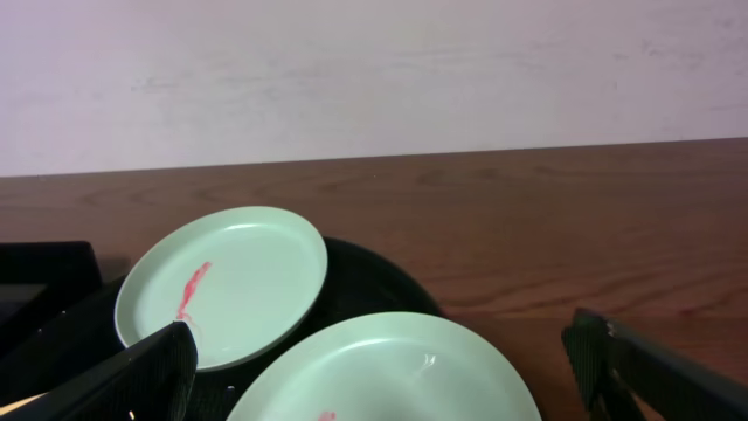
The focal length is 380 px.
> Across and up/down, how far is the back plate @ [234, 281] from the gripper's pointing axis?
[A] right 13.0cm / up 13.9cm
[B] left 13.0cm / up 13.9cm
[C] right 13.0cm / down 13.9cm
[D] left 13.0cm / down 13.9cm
[D]
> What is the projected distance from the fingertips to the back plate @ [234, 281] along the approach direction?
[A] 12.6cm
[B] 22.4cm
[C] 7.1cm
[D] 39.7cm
[B]
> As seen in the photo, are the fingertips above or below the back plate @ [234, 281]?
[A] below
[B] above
[A]
